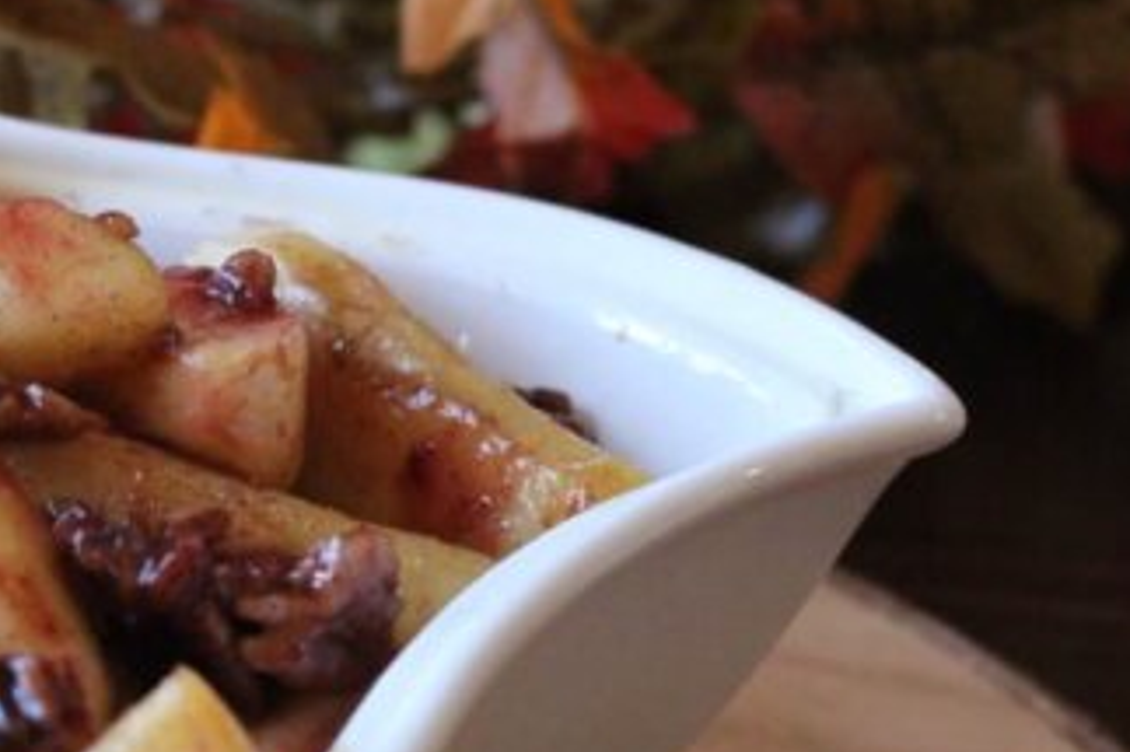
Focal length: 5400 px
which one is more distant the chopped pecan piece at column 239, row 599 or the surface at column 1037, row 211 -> The surface at column 1037, row 211
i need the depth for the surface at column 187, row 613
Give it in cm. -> About 44.0 cm
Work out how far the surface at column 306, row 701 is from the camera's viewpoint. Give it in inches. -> About 17.4 in
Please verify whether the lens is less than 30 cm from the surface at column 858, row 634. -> No
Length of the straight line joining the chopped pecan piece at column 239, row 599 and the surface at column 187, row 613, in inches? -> About 0.2 in
